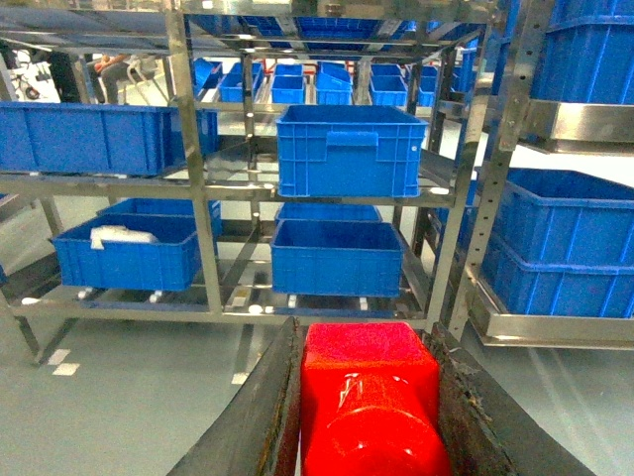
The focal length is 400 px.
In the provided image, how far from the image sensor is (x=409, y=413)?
0.232 ft

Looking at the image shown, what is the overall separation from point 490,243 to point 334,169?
0.644 m

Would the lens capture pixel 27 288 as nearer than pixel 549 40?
No

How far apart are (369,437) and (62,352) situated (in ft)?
5.472

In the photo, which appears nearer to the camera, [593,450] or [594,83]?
[594,83]

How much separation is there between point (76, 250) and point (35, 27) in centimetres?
62.1

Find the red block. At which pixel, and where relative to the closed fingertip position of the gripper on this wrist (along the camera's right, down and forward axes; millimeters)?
[369,396], offset (0, 5, -26)

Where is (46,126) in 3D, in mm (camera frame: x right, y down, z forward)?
(-693, -305, 998)

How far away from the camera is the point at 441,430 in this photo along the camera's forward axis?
75 millimetres

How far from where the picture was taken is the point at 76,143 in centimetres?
101.4

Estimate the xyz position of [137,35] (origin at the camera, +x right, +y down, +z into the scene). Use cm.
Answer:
(-50.6, -58.1, 108.5)

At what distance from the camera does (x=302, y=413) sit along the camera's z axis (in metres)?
0.070

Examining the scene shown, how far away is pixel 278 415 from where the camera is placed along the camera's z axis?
0.069 meters

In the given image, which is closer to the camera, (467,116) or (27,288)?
(467,116)

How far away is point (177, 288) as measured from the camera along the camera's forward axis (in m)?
1.288

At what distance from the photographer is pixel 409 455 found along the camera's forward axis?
0.066m

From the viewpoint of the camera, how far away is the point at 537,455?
6.1 cm

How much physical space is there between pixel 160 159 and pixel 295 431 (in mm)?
1109
